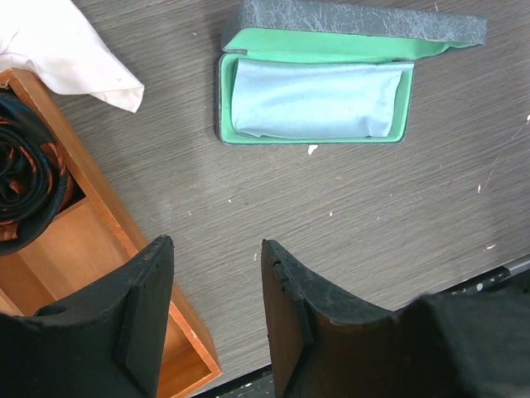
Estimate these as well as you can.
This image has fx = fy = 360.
Which sits closer to the camera, the case lid at (369, 33) or the small pale blue cleaning cloth at (296, 99), in this frame?

case lid

how far away is the wooden tray at (91, 240) from the camera in this shot
I need it in centimetres. Just the number.

28.3

Verify: width of the small pale blue cleaning cloth at (296, 99) > 8 cm?

no

